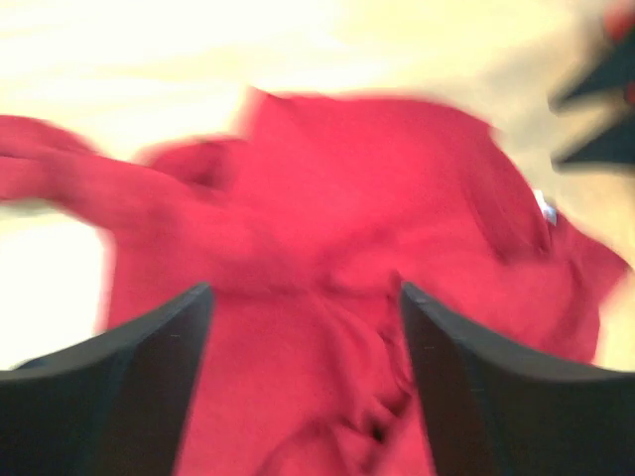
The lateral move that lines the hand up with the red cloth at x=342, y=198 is 1.0in right.
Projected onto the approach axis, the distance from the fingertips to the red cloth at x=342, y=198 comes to 5.6in.
